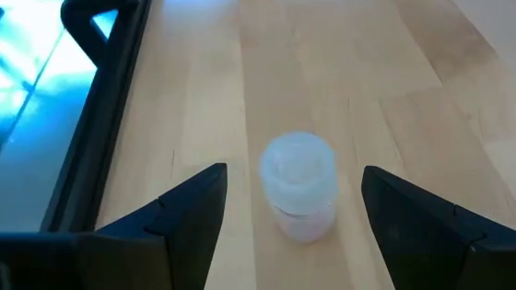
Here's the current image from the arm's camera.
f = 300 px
finger-to-translucent bottle at pixel (x=298, y=168) gap - 1.0 centimeters
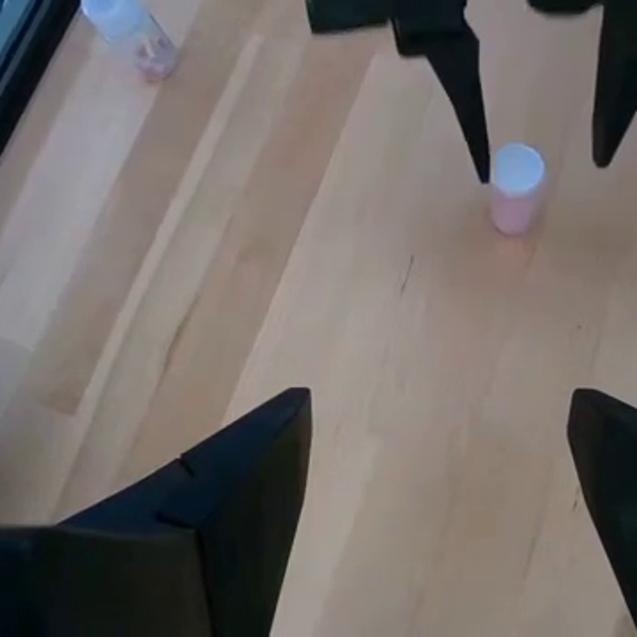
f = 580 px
finger-to-translucent bottle at pixel (x=140, y=34) gap - 37.9 centimeters
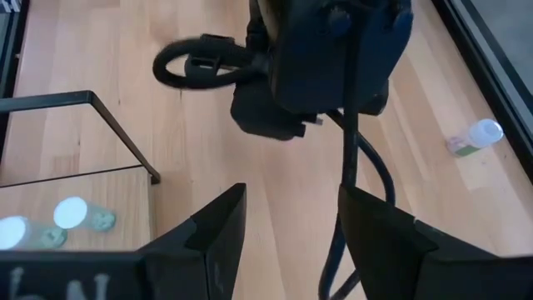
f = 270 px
finger-to-bottle at pixel (x=484, y=133) gap - 36.7 centimeters
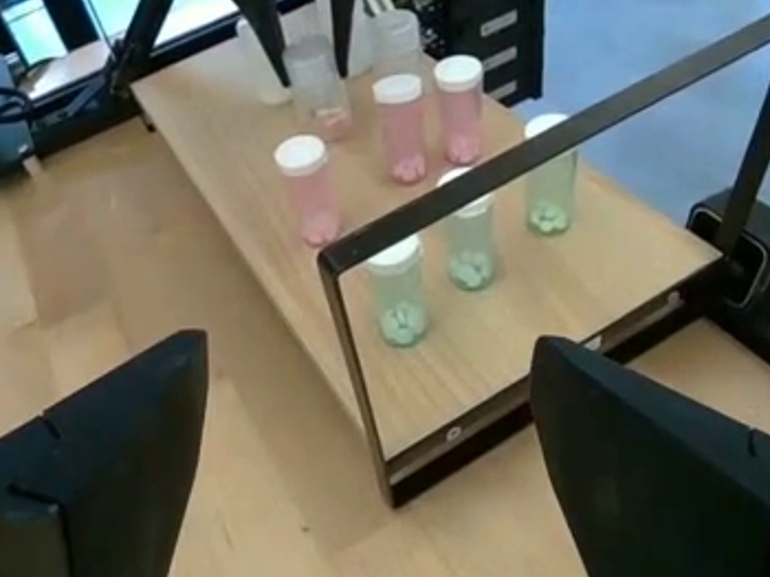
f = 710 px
finger-to-pinkish bottle at pixel (x=460, y=69) gap - 32.1 centimeters
